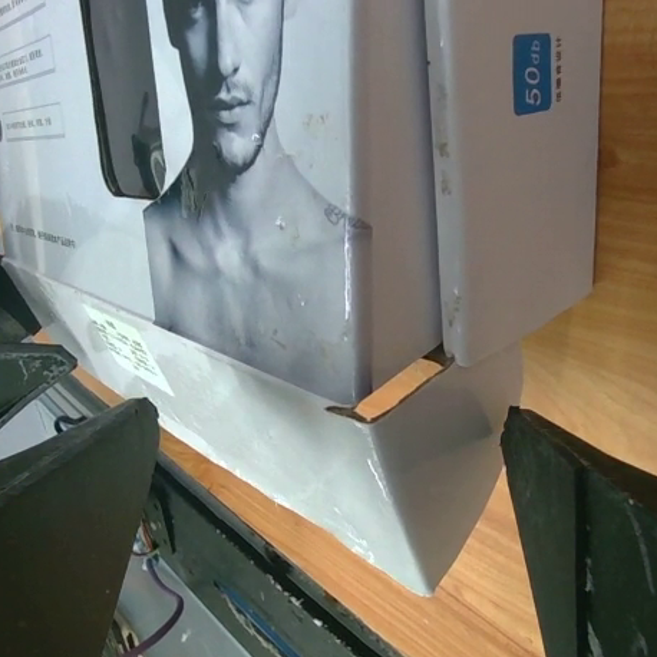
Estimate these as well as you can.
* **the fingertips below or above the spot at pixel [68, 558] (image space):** above
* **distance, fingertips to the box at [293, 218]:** 0.05 metres
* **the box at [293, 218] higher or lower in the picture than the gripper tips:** higher
